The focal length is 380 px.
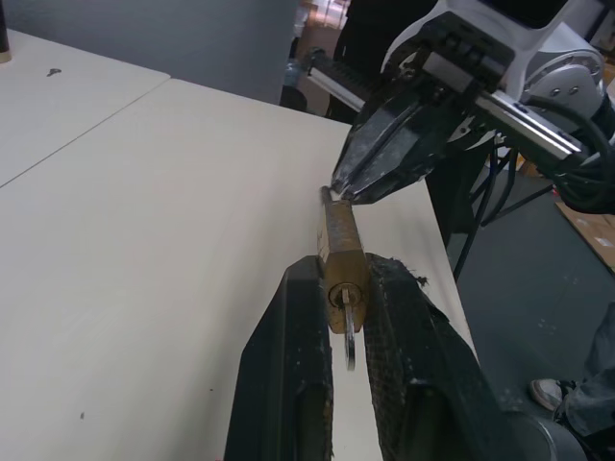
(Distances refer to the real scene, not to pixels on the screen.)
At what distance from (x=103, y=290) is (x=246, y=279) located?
0.310 feet

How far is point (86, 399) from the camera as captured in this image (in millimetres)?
190

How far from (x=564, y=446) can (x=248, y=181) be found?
1.263 feet

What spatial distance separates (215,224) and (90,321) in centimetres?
12.7

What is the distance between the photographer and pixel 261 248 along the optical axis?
0.312 metres

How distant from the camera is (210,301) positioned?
0.842 ft

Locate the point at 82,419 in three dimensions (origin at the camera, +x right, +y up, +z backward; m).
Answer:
(-0.112, -0.091, -0.183)

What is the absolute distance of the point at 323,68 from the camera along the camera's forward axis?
151 millimetres

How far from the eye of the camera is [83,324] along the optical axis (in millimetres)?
221

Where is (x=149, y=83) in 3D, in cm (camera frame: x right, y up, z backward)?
(-23.3, 21.8, -54.4)

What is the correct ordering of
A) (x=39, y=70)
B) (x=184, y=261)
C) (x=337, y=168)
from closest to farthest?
(x=337, y=168)
(x=184, y=261)
(x=39, y=70)

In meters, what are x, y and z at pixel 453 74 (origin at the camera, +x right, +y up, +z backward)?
(0.052, 0.058, -0.137)

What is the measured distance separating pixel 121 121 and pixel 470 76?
413 millimetres

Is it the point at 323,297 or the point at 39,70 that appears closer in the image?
the point at 323,297

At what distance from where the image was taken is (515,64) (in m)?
0.142

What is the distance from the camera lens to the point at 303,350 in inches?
2.55

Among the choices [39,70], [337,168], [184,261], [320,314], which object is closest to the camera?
[320,314]

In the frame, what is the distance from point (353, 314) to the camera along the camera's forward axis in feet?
0.292

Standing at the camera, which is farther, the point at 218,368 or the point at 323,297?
the point at 218,368

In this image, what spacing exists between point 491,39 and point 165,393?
22.3cm

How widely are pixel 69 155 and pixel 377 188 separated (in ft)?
1.143

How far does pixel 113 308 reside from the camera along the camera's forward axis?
23.5cm

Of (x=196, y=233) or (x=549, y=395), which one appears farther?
(x=549, y=395)
